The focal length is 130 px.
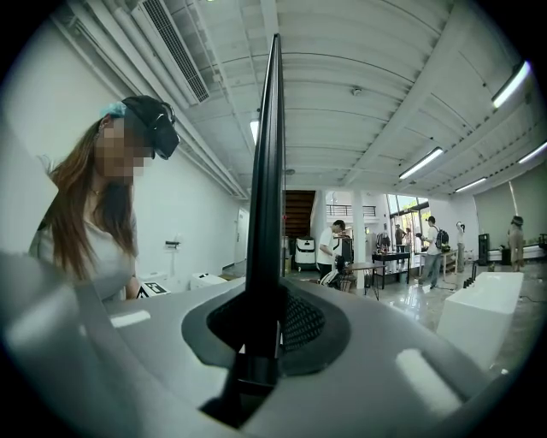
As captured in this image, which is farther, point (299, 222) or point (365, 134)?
point (299, 222)

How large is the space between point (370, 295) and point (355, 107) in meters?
3.227

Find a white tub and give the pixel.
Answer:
[479,316]

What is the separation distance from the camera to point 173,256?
1649 millimetres

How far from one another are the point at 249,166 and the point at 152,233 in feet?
7.097

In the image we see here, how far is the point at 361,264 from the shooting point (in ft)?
7.337

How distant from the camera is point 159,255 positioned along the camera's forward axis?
1391mm

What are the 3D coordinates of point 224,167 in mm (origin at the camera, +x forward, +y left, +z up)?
(2243, 888, 886)

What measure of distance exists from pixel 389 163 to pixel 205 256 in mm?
4342

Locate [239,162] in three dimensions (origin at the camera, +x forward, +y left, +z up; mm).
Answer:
(2544, 676, 1101)

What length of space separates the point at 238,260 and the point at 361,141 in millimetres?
4531

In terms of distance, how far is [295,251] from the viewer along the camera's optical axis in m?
3.730

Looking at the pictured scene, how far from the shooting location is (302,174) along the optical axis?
2.934 meters

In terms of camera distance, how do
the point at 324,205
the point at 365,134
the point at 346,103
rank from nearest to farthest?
the point at 346,103 < the point at 365,134 < the point at 324,205

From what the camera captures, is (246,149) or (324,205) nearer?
(246,149)

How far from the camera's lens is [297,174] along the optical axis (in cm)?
293.3

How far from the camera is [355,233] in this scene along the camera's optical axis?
9.223 feet

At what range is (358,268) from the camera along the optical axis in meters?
1.934
